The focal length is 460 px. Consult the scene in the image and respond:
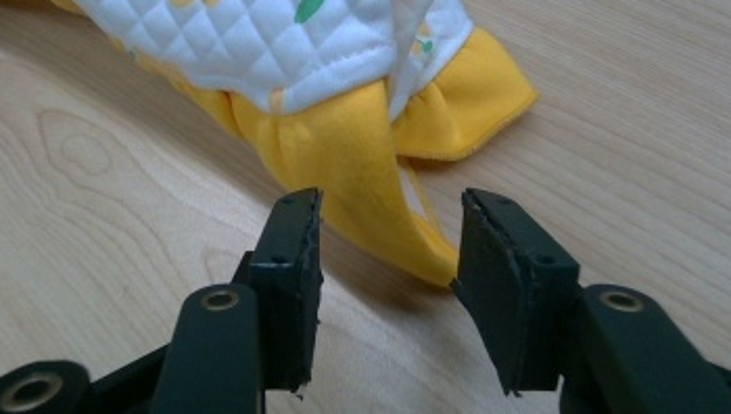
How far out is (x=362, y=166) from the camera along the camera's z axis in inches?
4.62

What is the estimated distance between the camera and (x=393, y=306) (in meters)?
0.132

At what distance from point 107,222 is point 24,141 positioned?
0.055 meters

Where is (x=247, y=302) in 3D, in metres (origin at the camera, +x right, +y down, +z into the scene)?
(-0.018, 0.014, 0.067)

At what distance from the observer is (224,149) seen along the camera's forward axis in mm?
161

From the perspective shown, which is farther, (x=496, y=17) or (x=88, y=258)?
(x=496, y=17)

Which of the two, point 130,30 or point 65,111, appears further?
point 65,111

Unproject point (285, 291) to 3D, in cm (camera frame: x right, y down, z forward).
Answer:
(-1.3, 1.3, 7.2)

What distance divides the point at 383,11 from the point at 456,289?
0.074 metres

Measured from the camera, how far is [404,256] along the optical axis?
128 millimetres

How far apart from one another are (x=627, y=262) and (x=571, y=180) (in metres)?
0.031

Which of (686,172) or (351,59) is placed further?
(686,172)

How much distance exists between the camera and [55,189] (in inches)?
6.05

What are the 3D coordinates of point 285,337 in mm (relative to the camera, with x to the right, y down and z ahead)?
(-13, 21, 74)

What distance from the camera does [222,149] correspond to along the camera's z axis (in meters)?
0.161

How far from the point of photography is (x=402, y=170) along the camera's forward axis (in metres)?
0.153

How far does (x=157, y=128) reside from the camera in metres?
0.167

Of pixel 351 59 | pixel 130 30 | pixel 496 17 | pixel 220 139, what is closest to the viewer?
pixel 351 59

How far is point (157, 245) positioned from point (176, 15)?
70 millimetres

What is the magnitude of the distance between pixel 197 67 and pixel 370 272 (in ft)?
0.264

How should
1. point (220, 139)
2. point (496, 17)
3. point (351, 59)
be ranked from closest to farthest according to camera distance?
1. point (351, 59)
2. point (220, 139)
3. point (496, 17)

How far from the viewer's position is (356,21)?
11.1cm
